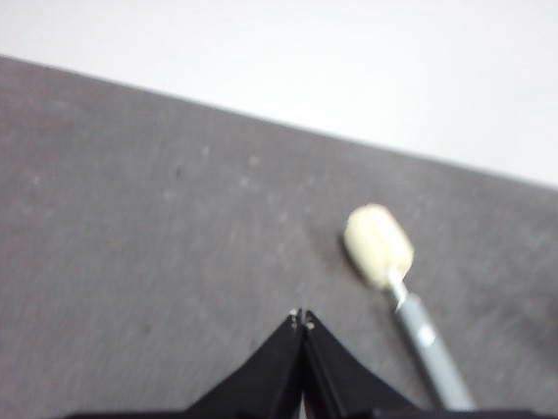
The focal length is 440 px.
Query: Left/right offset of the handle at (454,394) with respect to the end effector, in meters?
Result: Best guess: 0.107 meters right.
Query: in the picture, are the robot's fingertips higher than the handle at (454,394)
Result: Yes.
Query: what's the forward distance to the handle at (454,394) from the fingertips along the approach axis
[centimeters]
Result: About 13.9 centimeters.
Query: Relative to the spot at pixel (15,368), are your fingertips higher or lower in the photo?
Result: The fingertips are higher in the photo.
